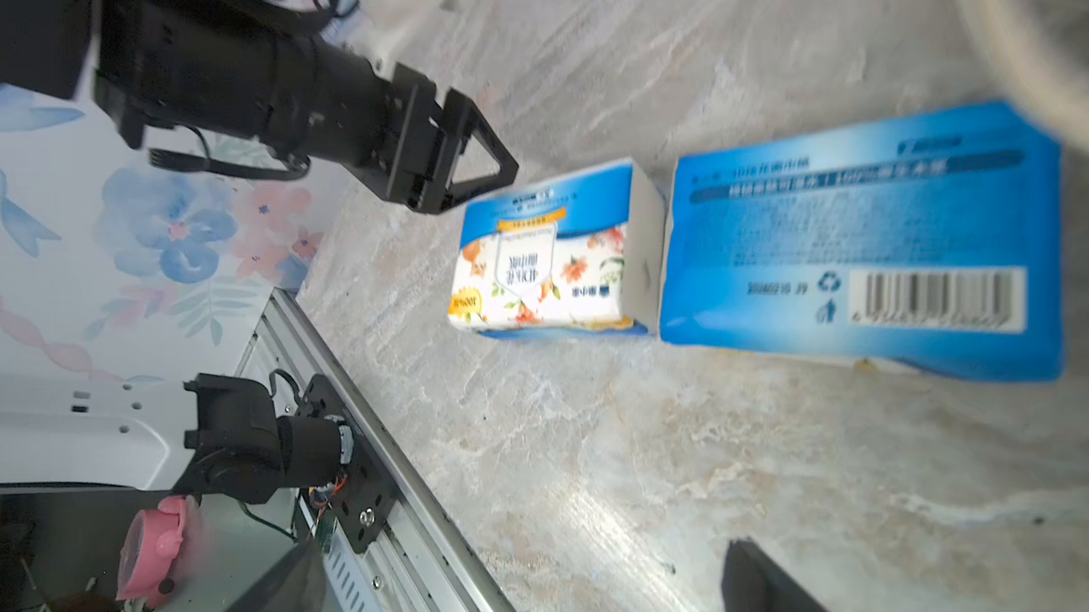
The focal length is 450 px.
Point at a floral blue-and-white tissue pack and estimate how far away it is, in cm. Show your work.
Location: (869, 240)
Endpoints: (861, 124), (861, 359)
Size in the image = 359 - 124 = 235 px
Real size ≈ 9.4 cm
Depth = focal length * real size / size in the image = 450 * 9.4 / 235 = 18.0 cm
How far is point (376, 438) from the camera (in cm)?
43.8
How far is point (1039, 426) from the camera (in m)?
0.187
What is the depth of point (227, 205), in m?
0.578
